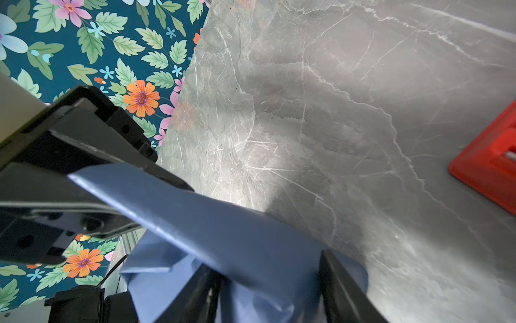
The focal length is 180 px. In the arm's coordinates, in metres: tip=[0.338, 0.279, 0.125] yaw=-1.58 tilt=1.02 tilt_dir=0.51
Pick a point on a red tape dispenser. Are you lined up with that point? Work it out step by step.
Red tape dispenser: at (479, 171)
Going straight down, the gripper lands at: (268, 258)
Error right in the picture: about 0.100 m
Error up in the picture: about 0.043 m
Picture right, in the arm's axes = (cos(yaw), sin(yaw)) = (cos(-1.58), sin(-1.58)) = (-0.009, -1.000)
Picture up, in the arm's axes = (-sin(yaw), cos(yaw)) = (1.000, -0.009)
Move = error right * picture right + error up * picture up = 0.100 * (-0.009, -1.000) + 0.043 * (1.000, -0.009) = (0.042, -0.100) m
New position = tip + move = (0.338, 0.279) + (0.042, -0.100) = (0.380, 0.179) m
Distance to move = sqrt(0.042^2 + (-0.100)^2) = 0.108 m
Lined up (within 0.02 m)? 0.108 >= 0.02, so no
